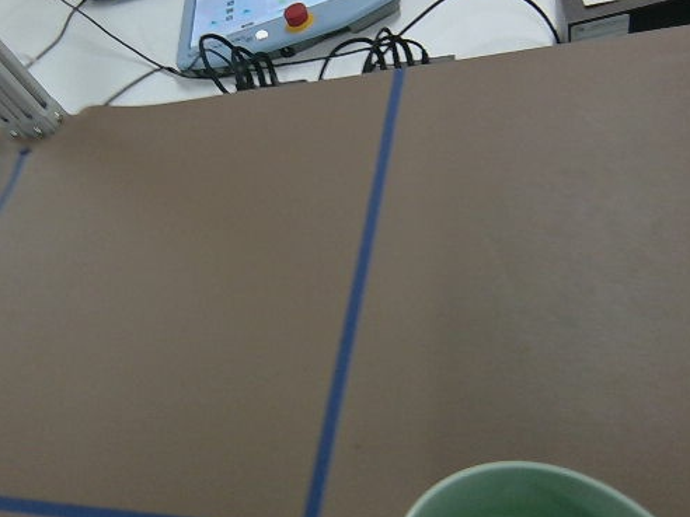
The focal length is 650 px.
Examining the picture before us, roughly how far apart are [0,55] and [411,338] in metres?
0.489

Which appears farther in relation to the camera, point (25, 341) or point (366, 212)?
point (25, 341)

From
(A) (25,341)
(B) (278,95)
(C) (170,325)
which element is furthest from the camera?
(B) (278,95)

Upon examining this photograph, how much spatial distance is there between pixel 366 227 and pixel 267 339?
0.374 feet

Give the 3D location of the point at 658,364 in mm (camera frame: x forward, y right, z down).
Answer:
(379, 182, 62)

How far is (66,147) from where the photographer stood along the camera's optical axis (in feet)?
2.222

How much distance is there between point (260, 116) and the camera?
60.6cm

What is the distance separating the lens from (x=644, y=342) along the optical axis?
388 millimetres

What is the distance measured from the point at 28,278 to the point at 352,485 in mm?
370

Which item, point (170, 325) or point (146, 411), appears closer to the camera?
point (146, 411)

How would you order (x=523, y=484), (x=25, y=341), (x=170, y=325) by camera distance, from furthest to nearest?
1. (x=25, y=341)
2. (x=170, y=325)
3. (x=523, y=484)

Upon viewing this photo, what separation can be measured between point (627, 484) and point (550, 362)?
8.0cm

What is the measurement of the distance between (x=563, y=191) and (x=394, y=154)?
5.43 inches

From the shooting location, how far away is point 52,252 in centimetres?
59.5

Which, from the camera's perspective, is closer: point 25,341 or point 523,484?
point 523,484

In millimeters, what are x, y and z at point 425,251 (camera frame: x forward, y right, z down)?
(469, 58, -5)

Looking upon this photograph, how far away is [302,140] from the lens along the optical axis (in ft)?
1.875

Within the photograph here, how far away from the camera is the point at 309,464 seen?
0.411 metres

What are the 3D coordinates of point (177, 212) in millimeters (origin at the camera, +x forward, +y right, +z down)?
(572, -149, -41)

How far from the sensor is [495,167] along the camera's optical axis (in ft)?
1.612

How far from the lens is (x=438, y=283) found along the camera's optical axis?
0.452 m

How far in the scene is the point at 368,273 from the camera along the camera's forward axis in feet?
1.556

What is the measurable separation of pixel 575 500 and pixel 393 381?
235 millimetres
